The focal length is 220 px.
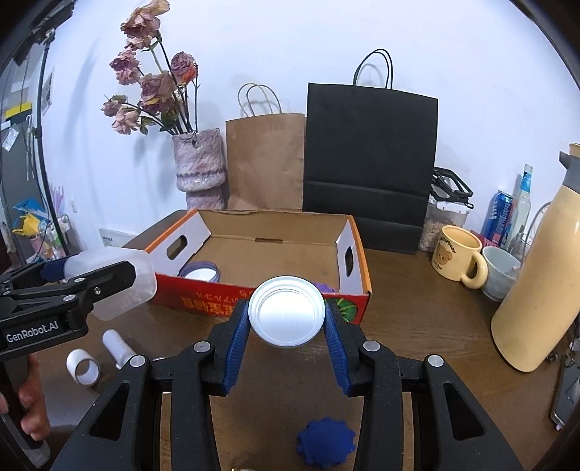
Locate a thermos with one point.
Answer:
(543, 282)

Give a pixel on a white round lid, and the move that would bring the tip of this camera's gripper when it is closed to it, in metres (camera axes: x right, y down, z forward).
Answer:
[286, 315], offset (-0.001, -0.001, -0.020)

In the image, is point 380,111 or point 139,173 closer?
point 380,111

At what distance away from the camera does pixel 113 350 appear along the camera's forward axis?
0.617 feet

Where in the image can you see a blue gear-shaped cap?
[326,442]

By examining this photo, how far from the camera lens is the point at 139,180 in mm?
678

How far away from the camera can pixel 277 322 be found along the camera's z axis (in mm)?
108

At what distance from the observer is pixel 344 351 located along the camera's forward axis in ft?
0.240

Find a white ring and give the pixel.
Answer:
(83, 366)

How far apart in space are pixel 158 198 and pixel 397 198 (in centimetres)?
74.2

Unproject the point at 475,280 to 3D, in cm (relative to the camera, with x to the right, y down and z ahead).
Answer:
(32.9, 6.0, 28.1)

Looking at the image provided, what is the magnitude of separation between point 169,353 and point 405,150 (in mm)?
480

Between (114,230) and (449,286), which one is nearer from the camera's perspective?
(449,286)

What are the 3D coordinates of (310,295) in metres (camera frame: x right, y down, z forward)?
(0.012, 0.026, 0.115)

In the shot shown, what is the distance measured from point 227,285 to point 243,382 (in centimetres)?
11.0

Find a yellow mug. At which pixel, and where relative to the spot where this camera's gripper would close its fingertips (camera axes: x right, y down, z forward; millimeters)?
(457,257), offset (303, -17, 182)

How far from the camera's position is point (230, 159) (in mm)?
505

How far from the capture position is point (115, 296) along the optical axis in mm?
117

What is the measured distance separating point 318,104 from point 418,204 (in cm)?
26.5

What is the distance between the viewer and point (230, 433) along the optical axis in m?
0.149

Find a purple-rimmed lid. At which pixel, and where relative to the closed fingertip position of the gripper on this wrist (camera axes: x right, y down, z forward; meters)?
(201, 272), offset (-0.148, 0.008, 0.231)

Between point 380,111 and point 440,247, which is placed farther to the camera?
point 440,247

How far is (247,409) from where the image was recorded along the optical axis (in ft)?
0.571
